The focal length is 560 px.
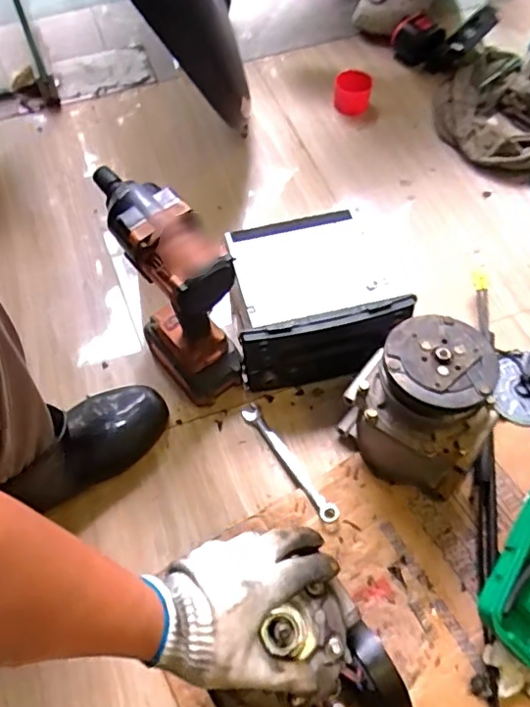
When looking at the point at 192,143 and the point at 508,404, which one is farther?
the point at 192,143

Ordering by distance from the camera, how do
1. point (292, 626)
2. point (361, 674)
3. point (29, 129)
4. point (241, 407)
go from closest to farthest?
point (292, 626) < point (361, 674) < point (241, 407) < point (29, 129)

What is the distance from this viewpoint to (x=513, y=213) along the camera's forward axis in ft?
2.996

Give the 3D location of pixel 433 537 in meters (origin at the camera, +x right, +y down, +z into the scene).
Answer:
(0.187, 0.204, 0.660)

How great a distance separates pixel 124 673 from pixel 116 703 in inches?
1.08

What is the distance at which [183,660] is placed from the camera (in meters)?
0.426

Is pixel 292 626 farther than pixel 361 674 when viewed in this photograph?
No

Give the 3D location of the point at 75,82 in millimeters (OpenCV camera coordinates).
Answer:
(-354, -507, 992)

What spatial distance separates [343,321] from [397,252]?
0.281 metres

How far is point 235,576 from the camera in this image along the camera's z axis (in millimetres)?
460

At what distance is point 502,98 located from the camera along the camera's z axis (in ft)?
3.335

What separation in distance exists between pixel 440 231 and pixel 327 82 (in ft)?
1.318

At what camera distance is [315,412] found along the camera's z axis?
29.39 inches

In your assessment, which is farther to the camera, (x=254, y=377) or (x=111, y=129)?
(x=111, y=129)

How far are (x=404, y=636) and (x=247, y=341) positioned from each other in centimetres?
34.8

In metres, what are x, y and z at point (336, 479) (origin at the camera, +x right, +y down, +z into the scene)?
(0.083, 0.147, 0.683)

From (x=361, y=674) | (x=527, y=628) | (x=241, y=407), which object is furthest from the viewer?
(x=241, y=407)

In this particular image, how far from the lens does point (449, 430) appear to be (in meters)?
0.587

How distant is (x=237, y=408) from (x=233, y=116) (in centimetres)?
46.5

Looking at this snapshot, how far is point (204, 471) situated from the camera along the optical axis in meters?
0.693

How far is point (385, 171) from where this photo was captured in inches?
37.33

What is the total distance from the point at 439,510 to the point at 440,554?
1.84 inches

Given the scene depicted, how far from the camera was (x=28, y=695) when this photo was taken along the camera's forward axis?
585 millimetres
